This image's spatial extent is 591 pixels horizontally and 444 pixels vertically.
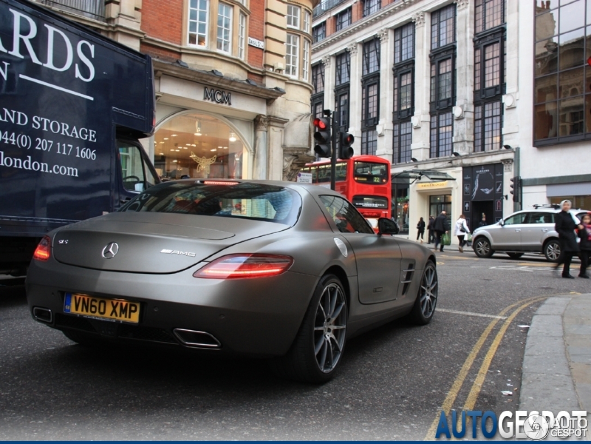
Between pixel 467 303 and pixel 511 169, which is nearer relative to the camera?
pixel 467 303

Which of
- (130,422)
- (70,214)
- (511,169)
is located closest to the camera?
(130,422)

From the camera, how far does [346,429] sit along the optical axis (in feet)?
9.18

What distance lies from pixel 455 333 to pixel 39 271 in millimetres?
3941

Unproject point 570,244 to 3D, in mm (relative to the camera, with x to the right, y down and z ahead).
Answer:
(5980, 497, 11680)

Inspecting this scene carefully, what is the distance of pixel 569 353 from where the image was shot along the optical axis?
4.39m

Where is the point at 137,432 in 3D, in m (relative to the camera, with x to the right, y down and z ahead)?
(-0.77, 1.02, 2.62)

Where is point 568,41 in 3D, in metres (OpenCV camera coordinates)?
(14.58, -9.63, 28.67)

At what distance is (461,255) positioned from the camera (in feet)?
68.2

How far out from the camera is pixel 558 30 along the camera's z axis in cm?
2928

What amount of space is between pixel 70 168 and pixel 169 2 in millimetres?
12629

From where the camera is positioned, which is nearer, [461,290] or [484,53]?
[461,290]

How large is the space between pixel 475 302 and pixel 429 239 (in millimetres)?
25807

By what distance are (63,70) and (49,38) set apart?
0.37 m

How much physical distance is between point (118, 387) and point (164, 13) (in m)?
16.1

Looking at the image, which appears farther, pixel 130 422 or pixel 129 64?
pixel 129 64

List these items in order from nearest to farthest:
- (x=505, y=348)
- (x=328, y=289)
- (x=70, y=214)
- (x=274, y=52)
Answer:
(x=328, y=289), (x=505, y=348), (x=70, y=214), (x=274, y=52)

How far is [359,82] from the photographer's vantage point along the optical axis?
4569 centimetres

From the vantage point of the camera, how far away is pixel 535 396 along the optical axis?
11.0 feet

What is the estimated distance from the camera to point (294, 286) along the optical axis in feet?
10.5

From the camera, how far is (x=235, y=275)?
117 inches

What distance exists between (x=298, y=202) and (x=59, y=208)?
366 cm

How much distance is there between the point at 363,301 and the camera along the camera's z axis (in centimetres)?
418
